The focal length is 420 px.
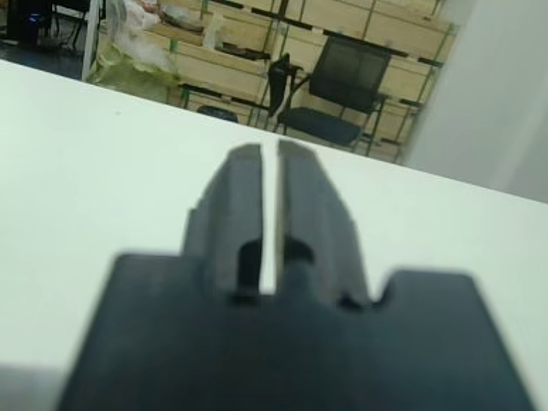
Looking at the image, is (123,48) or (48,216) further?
(123,48)

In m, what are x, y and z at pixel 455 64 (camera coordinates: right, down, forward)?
(1.077, -0.840, 2.455)

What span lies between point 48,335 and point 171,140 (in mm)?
332

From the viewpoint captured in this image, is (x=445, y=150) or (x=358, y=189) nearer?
(x=358, y=189)

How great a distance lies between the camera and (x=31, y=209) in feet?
0.989

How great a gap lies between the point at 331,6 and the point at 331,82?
49.6cm

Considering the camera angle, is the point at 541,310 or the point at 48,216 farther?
the point at 541,310

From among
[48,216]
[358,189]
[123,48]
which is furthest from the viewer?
[123,48]

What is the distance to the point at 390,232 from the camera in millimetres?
439

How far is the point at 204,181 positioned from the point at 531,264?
1.189 feet

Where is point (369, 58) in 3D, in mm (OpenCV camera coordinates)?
(552, -853, 2385)

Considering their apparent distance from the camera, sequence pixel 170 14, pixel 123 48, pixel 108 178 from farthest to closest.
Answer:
pixel 170 14
pixel 123 48
pixel 108 178

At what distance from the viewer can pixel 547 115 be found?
8.195ft

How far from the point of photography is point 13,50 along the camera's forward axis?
10.197ft

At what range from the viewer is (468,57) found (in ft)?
7.977

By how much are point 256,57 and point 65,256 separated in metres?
2.606

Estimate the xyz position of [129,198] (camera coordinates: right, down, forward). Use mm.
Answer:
(-124, -6, 354)

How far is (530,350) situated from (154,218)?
0.302m

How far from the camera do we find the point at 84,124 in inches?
18.58

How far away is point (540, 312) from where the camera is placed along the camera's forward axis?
37.0 centimetres

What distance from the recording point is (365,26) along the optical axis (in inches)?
100.89

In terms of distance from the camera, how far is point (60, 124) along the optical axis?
17.82 inches

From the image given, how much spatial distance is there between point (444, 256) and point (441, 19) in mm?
2608
